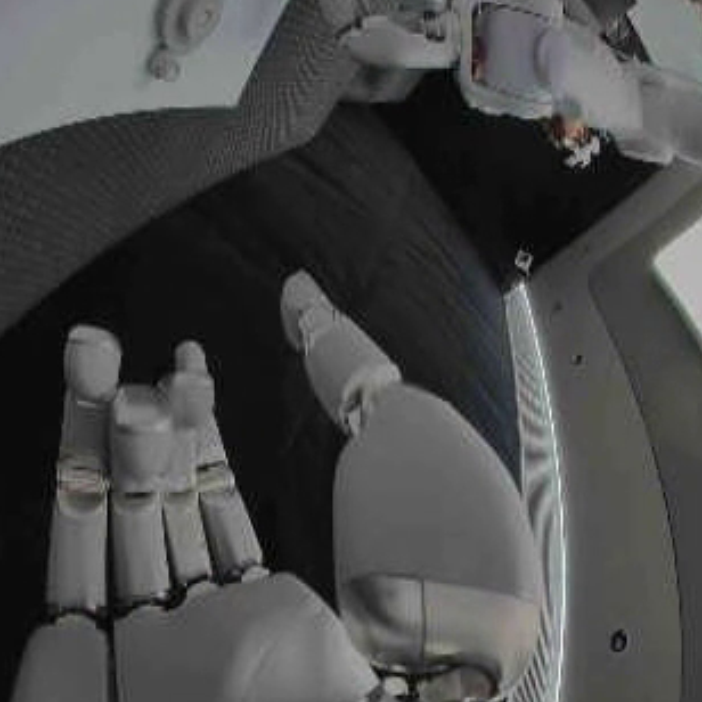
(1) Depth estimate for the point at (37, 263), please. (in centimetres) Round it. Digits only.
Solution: 16
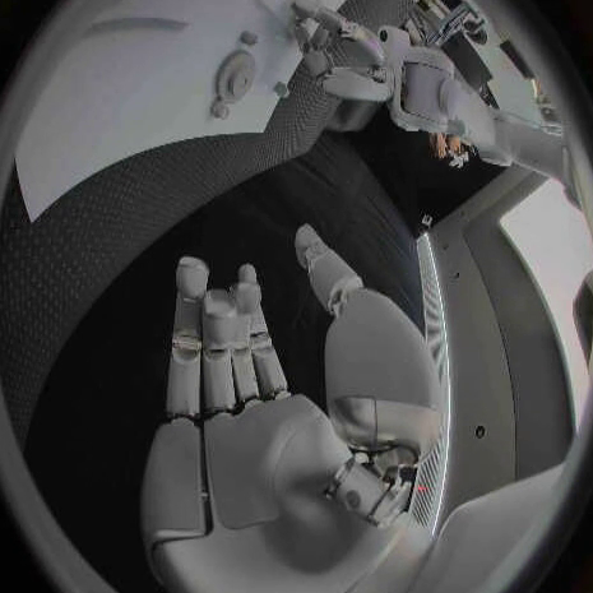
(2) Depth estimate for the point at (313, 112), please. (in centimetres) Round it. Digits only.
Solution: 42
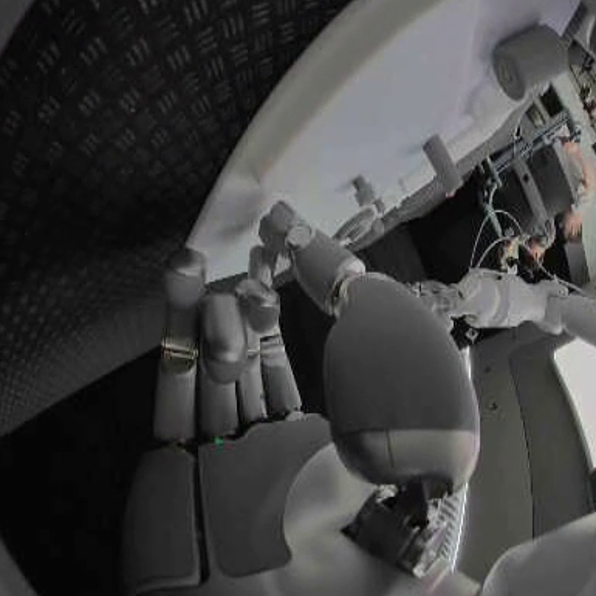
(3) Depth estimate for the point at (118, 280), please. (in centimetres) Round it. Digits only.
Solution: 9
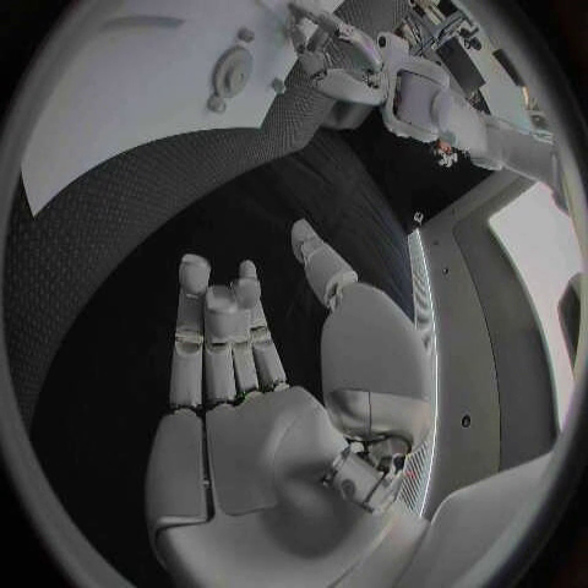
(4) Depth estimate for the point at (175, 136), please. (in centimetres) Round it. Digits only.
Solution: 15
